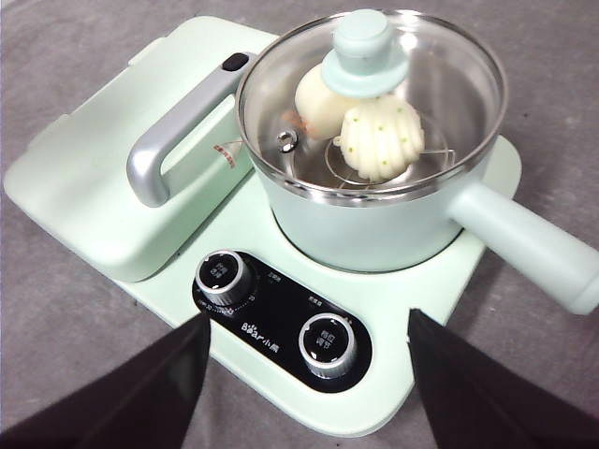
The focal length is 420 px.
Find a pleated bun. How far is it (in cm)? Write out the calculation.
Position in the image: (382, 138)
Edges: (345, 156), (419, 119)
Size in pixels = √((419 − 345)² + (156 − 119)²) = 83 px
True size ≈ 5.2 cm
Depth = focal length × true size / size in pixels = 420 × 5.2 / 83 = 26.3 cm
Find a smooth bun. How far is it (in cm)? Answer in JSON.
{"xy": [317, 101], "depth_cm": 28.9}
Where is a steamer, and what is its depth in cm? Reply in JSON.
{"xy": [374, 219], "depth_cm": 22.8}
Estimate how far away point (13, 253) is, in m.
0.409
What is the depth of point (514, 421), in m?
0.069
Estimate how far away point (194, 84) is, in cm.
36.5
